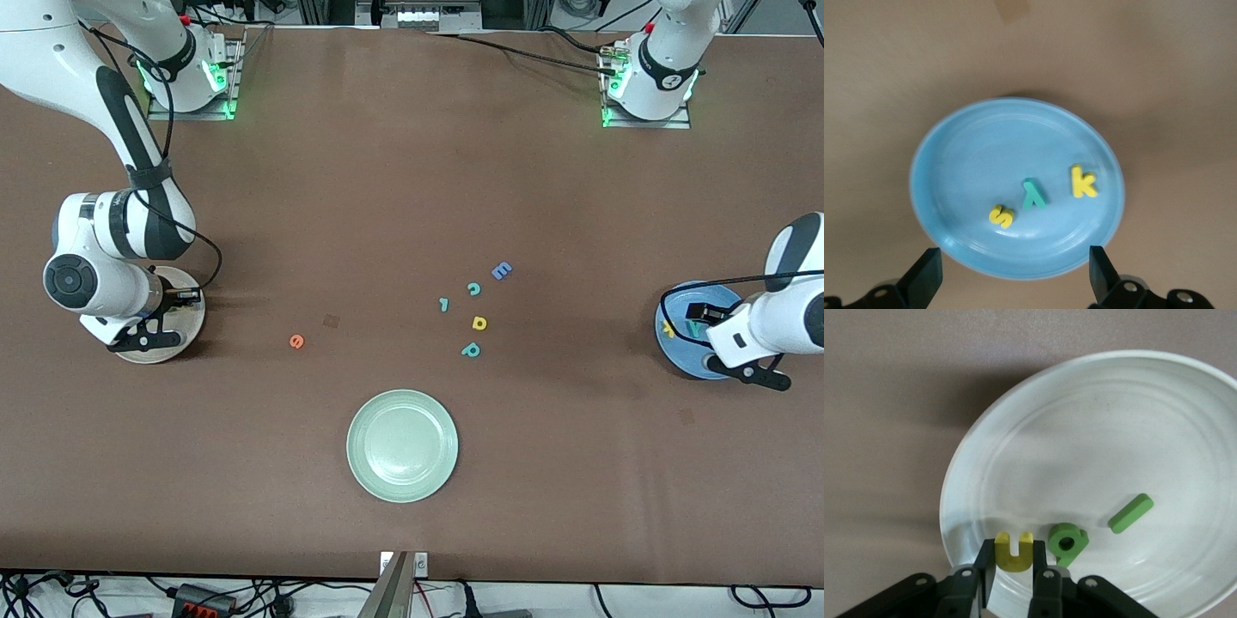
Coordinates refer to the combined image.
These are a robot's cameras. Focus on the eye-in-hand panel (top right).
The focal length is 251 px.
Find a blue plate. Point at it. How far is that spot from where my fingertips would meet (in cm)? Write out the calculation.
Where the fingertips would meet: at (1016, 251), depth ≈ 16.4 cm
Blue plate: at (967, 154), depth ≈ 23.7 cm
Forward = object depth − fingertip depth = 23.7 − 16.4 = 7.3 cm
Right of the fingertips ≈ -5.2 cm
Down from the fingertips ≈ -6.5 cm
Distance = √(forward² + right² + down²) = √(7.3² + (-5.2)² + (-6.5)²) = 11.1 cm
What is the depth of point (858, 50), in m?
0.21
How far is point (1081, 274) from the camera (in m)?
0.30
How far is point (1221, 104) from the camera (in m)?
0.21
